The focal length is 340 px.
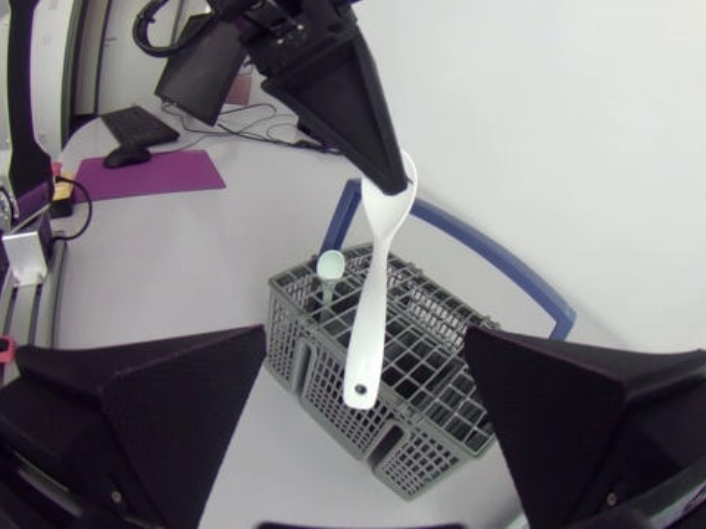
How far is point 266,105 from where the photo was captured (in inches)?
58.28

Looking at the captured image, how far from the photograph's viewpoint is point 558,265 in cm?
66.6

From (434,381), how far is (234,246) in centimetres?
38.7

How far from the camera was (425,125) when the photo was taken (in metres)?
0.911

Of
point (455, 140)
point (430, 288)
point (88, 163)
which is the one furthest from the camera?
point (455, 140)

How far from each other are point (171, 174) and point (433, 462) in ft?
2.381

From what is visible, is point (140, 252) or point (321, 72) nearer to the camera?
point (321, 72)

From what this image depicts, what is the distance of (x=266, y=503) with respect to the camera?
0.731 feet

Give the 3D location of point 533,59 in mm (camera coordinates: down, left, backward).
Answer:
(-484, -424, -599)

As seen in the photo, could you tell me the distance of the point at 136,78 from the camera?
289.2cm

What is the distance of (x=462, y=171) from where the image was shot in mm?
842

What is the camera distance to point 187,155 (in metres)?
0.753

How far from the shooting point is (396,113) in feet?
3.273

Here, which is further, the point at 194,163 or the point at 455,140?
the point at 455,140

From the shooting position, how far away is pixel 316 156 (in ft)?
3.230

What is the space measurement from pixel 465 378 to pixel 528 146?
65.3 centimetres

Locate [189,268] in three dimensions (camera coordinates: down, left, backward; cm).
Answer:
(0.7, 23.2, -43.4)

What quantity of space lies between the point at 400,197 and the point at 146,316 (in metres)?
0.342

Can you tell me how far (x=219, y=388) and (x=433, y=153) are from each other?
3.108ft

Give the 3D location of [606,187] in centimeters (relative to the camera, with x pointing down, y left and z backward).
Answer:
(-15.6, -52.9, -53.9)

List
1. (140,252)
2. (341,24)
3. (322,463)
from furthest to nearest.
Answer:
(140,252) → (322,463) → (341,24)

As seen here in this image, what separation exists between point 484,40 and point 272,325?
85.8cm

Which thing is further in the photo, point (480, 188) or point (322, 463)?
point (480, 188)
